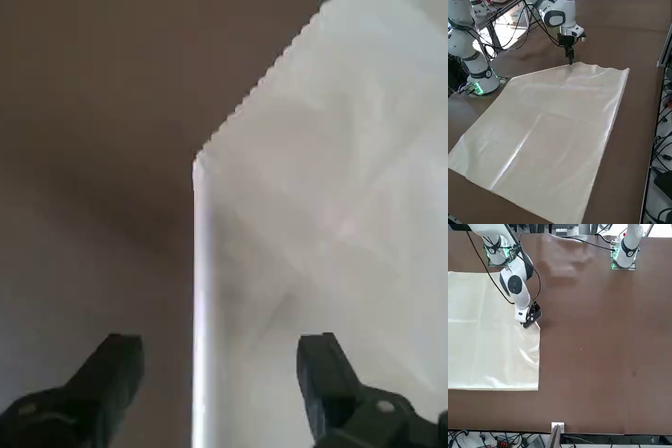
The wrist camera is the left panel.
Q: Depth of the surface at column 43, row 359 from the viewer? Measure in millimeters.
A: 226 millimeters, roughly.
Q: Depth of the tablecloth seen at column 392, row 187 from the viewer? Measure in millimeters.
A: 193 millimeters, roughly.
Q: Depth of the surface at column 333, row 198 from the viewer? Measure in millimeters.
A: 196 millimeters, roughly.
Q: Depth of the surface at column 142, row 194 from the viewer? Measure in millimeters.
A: 204 millimeters, roughly.
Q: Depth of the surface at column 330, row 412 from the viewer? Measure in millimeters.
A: 97 millimeters, roughly.
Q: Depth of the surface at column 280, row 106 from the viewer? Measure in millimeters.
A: 190 millimeters, roughly.
